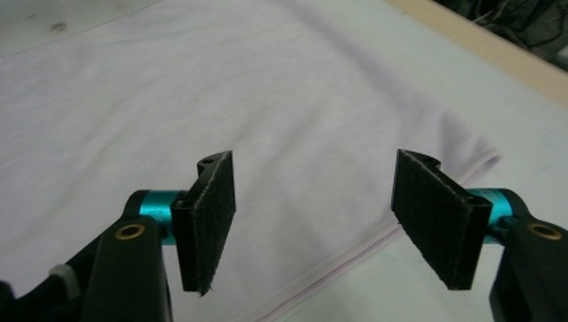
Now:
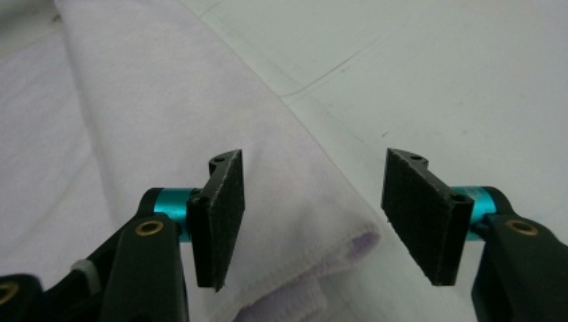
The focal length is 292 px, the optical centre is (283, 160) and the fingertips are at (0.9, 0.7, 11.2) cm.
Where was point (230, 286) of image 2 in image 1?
[218, 290]
